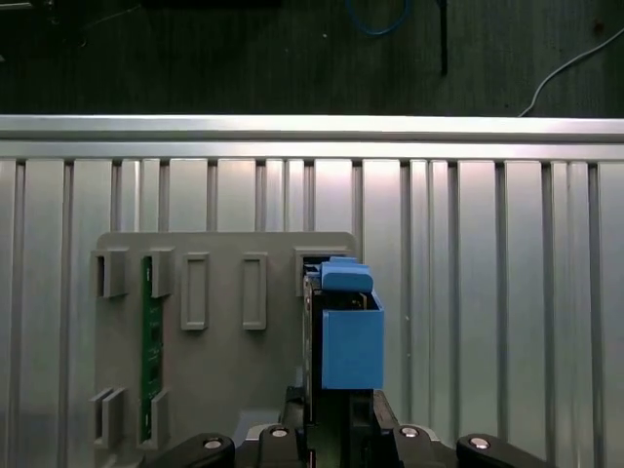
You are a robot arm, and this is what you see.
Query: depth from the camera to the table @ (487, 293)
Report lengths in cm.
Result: ~31.6 centimetres.
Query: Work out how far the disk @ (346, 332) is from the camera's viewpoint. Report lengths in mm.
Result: ~119 millimetres.
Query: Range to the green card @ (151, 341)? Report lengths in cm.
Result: ~28.6 centimetres.
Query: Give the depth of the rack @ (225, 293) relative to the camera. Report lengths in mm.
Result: ~303 millimetres.
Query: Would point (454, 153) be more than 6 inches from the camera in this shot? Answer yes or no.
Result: Yes.
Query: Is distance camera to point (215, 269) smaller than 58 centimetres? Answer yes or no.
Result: Yes.
